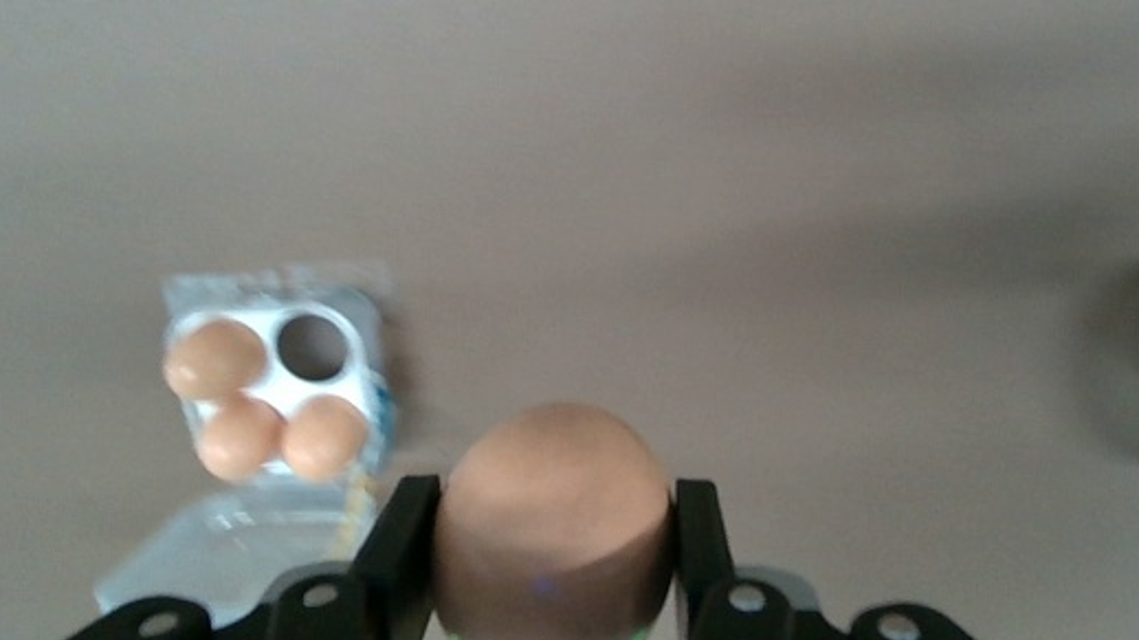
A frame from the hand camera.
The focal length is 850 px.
Q: To pick up the orange-brown egg @ column 238, row 443, how wide is it across? Answer in millimeters. Answer in a sentence.
A: My estimate is 44 millimetres.
Q: Checking: how far is the orange-brown egg @ column 238, row 443 from my camera right now? Answer in millimeters. Tell me briefly.
A: Somewhere near 428 millimetres.
